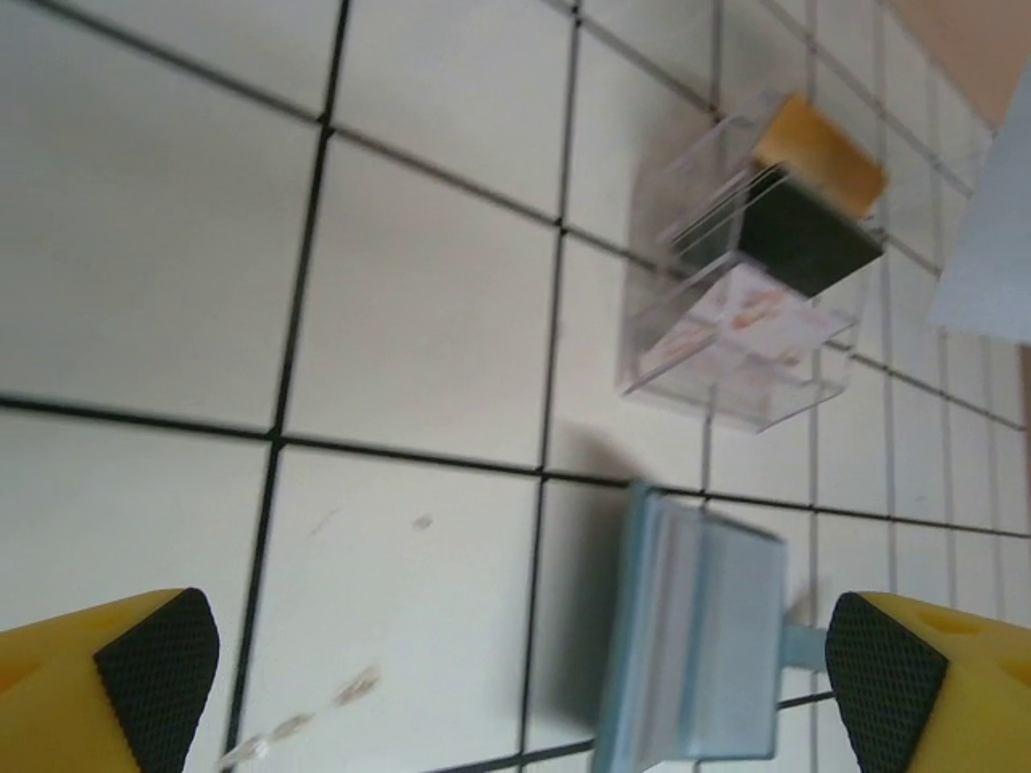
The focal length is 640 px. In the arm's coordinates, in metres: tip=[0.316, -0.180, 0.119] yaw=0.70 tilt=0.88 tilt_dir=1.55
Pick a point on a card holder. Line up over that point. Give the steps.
Card holder: pixel (741, 342)
Spot straight below the gripper: (274, 559)
Gap right in the image: about 0.187 m
Gap up in the image: about 0.083 m
Image right, in the arm's axes = (cos(yaw), sin(yaw)) = (cos(0.70), sin(0.70)) = (0.765, 0.644)
Image up, in the arm's axes = (-sin(yaw), cos(yaw)) = (-0.644, 0.765)
Move = gap right * image right + gap up * image up = 0.187 * (0.765, 0.644) + 0.083 * (-0.644, 0.765) = (0.090, 0.184) m
Goal = tip + move = (0.316, -0.180) + (0.090, 0.184) = (0.406, 0.004) m
Length of the move = sqrt(0.090^2 + 0.184^2) = 0.205 m
Already lined up (within 0.02 m)? 0.205 >= 0.02, so no
